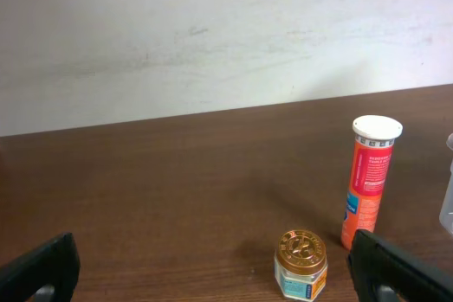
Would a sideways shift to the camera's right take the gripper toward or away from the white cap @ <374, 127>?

Toward

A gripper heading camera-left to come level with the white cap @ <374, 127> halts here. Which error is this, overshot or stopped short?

Overshot

